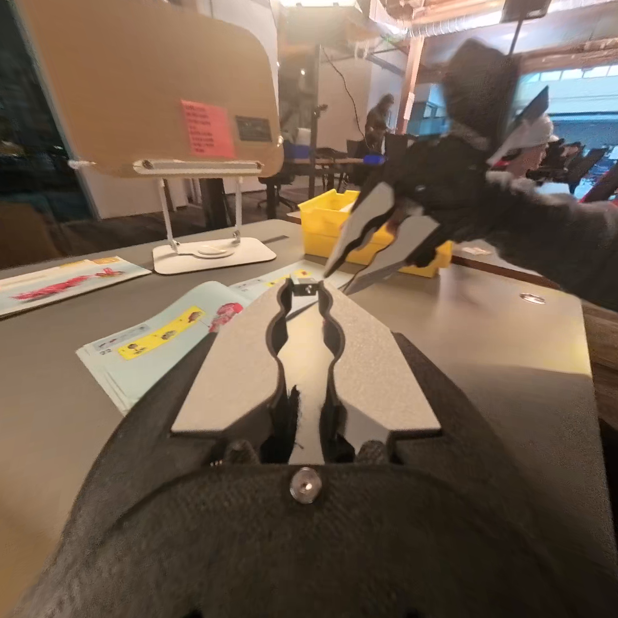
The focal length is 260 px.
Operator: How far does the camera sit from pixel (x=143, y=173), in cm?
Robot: 39.3 cm
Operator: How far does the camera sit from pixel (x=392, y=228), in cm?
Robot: 28.4 cm
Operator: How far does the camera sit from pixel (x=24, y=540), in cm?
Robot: 14.5 cm
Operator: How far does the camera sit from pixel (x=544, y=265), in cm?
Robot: 27.2 cm
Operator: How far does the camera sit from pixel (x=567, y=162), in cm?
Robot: 326.0 cm
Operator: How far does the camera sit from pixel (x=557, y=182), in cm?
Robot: 291.9 cm
